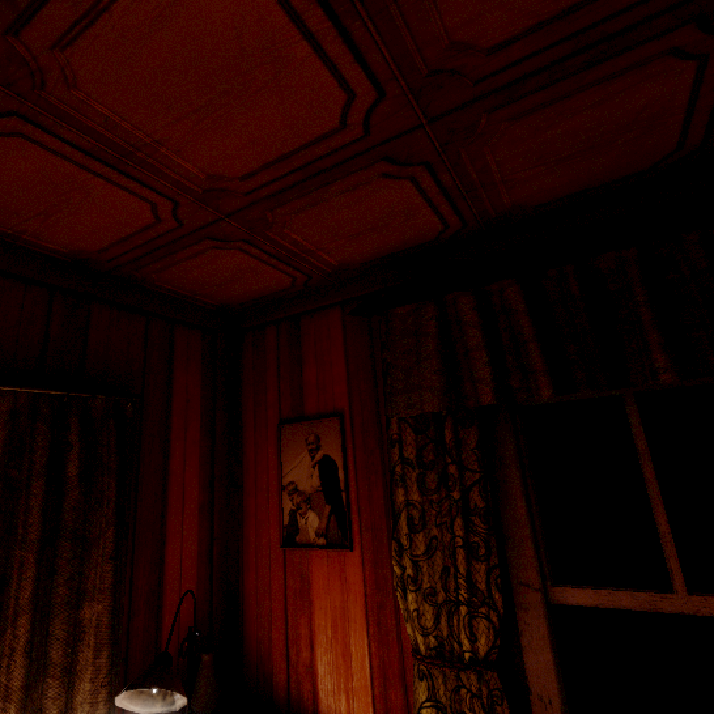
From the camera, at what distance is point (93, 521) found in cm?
169

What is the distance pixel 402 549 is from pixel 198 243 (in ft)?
5.06

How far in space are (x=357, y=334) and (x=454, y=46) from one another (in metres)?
1.40

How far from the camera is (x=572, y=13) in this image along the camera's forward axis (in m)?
0.93

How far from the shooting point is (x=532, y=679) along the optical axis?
1.56 meters

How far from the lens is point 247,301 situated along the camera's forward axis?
246 cm

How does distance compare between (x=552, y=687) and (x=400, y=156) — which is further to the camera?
(x=552, y=687)

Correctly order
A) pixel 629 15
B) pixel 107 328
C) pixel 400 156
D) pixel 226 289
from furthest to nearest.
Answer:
pixel 226 289 → pixel 107 328 → pixel 400 156 → pixel 629 15

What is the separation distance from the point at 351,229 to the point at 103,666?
1.95 m

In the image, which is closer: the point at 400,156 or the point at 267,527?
the point at 400,156

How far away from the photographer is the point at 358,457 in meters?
2.09

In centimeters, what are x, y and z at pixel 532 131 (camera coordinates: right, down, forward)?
(55, -72, 129)

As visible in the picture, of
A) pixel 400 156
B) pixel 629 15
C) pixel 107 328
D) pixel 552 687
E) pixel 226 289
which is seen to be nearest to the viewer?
pixel 629 15

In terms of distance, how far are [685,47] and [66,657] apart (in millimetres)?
2722

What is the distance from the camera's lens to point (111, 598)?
169cm

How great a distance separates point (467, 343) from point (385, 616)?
4.11 ft

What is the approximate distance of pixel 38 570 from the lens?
1528 millimetres

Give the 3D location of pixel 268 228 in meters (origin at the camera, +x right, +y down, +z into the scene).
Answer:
(-0.37, -0.54, 1.71)

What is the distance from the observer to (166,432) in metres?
2.19

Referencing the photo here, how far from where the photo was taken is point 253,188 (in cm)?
145

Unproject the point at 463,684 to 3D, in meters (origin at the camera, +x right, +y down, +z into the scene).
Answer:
(0.38, 1.17, 1.58)

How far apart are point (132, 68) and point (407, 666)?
2.28 m

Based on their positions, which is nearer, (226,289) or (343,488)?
(343,488)
